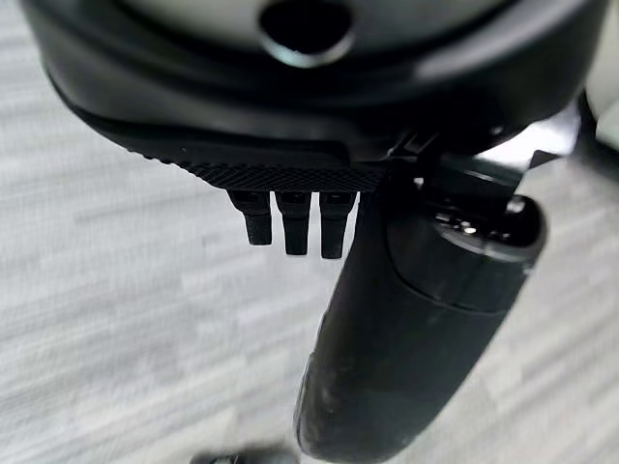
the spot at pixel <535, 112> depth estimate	5 centimetres
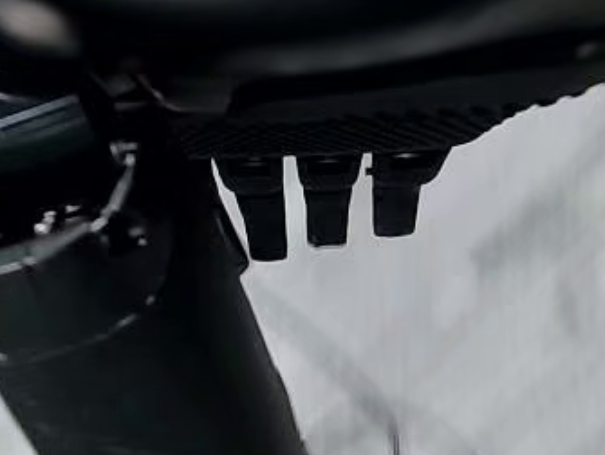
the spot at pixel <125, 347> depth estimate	6 centimetres
